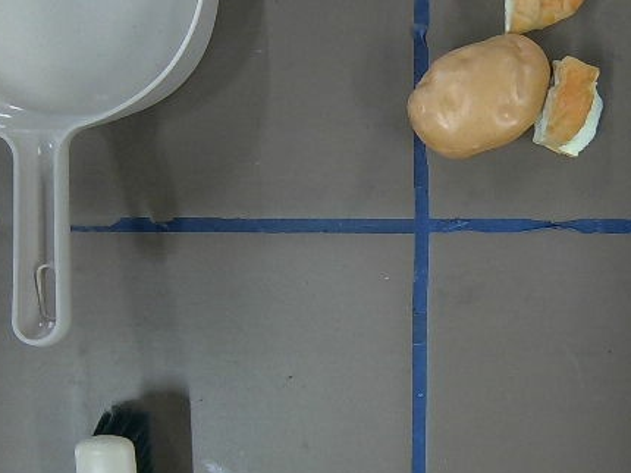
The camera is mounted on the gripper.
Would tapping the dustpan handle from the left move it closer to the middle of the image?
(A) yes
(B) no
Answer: A
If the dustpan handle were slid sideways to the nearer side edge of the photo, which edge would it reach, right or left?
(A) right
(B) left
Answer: B
